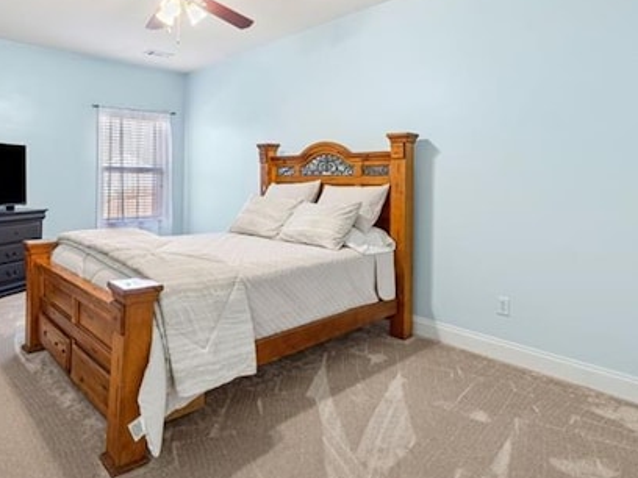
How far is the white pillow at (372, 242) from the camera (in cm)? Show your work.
Endpoints: (344, 245), (394, 243)
True size ~ 36.0 cm
Apparent size = sqrt((394 - 344)**2 + (245 - 243)**2) = 50 px
Focal length ~ 450 px
Depth = focal length * true size / apparent size = 450 * 36.0 / 50 = 324.0 cm
